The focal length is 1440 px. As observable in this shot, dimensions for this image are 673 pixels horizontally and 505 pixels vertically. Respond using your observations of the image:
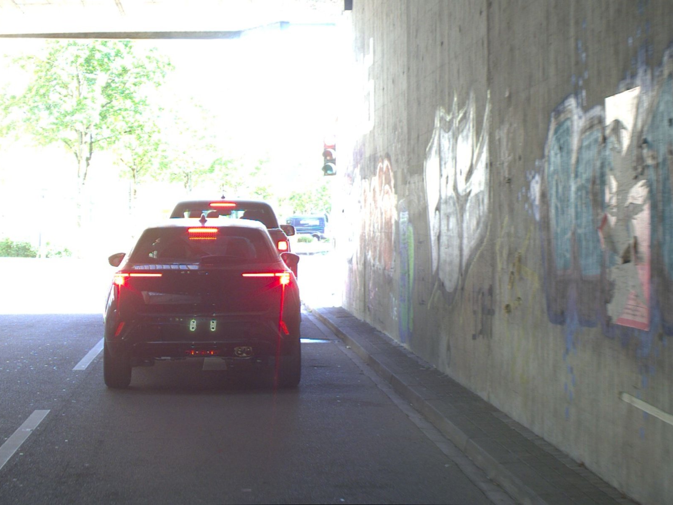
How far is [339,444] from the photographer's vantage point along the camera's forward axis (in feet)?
33.1

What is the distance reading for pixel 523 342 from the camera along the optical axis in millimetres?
10261

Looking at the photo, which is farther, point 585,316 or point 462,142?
point 462,142

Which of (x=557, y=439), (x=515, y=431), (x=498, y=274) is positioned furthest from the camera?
(x=498, y=274)

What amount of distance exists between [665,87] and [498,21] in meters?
4.40

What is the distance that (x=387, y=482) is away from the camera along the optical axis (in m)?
8.56

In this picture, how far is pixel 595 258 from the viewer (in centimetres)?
827

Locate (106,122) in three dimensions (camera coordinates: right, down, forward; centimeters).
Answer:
(-976, -550, 6114)

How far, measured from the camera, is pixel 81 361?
1540cm

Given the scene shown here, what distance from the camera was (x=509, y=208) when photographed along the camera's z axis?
35.5ft

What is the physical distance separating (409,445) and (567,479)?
80.2 inches

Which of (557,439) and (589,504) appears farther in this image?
(557,439)

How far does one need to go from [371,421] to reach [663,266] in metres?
4.43

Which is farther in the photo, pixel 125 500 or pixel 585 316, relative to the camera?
pixel 585 316

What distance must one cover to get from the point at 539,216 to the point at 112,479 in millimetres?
3356

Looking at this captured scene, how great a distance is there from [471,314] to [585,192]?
402 centimetres

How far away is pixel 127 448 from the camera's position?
973 cm

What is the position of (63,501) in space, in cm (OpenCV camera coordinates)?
(-151, 137, 799)

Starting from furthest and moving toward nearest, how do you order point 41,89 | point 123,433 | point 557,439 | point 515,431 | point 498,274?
1. point 41,89
2. point 498,274
3. point 123,433
4. point 515,431
5. point 557,439

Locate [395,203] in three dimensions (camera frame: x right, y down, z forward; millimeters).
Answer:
(748, -611, 18193)

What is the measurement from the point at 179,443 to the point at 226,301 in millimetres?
2645

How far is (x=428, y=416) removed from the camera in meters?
11.5

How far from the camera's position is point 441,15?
46.6ft
